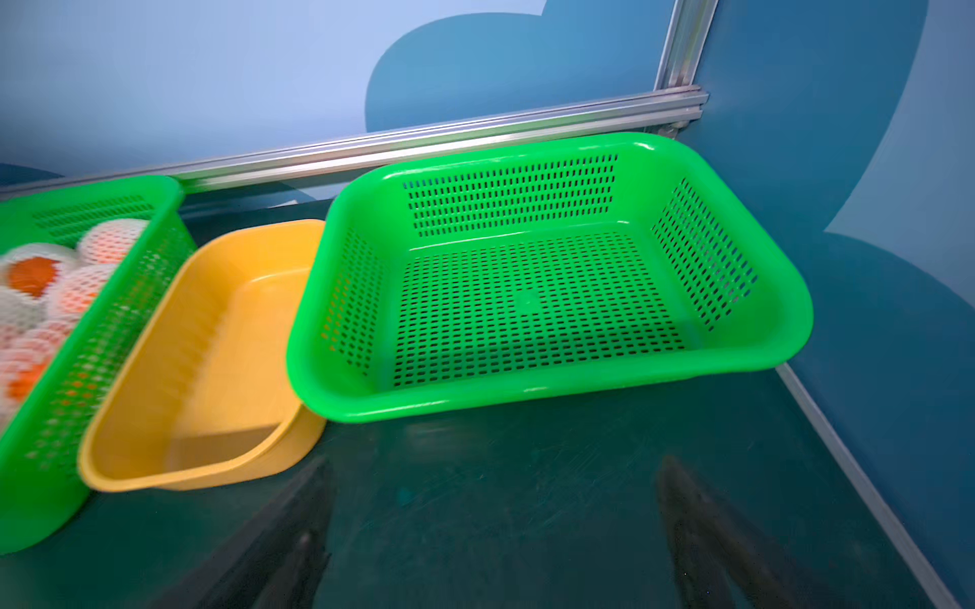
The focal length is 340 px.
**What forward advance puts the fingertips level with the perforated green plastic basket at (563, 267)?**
0.302 m.

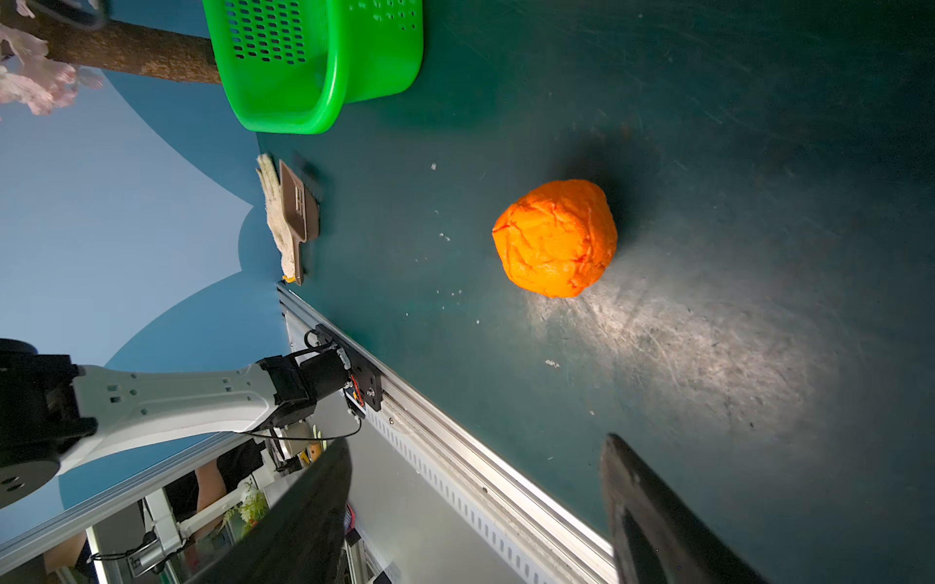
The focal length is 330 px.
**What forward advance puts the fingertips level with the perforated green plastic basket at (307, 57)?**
0.372 m.

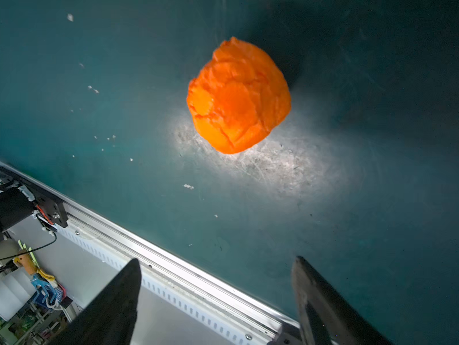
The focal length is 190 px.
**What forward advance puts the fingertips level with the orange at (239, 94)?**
0.042 m.

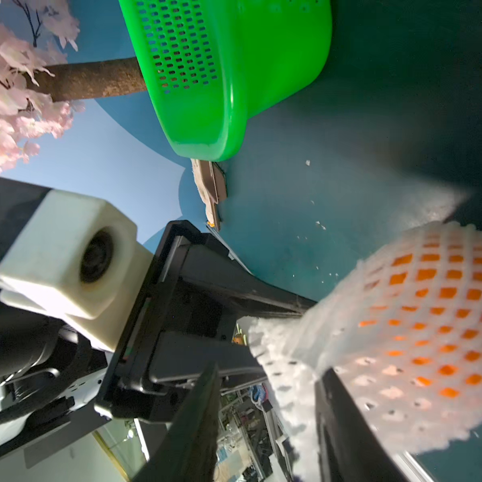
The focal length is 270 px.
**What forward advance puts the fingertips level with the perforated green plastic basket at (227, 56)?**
0.098 m.

